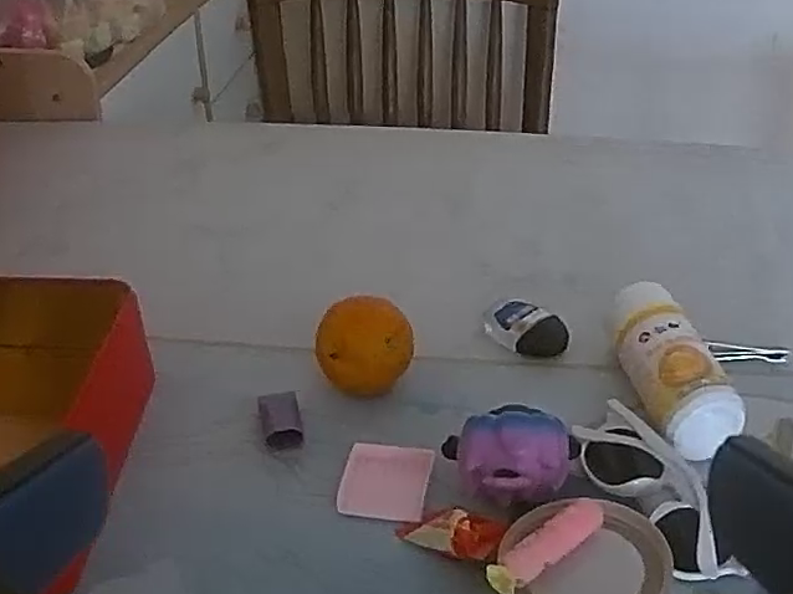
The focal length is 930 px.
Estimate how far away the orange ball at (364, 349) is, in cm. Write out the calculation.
True size ~ 5.4 cm
Opposite edges: (364, 296), (364, 397)
Size in pixels = 397 - 296 = 101 px
Distance = focal length * true size / size in pixels = 930 * 5.4 / 101 = 49.7 cm
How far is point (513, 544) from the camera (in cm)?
38.2
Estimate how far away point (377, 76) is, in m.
1.396
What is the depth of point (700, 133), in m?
1.437
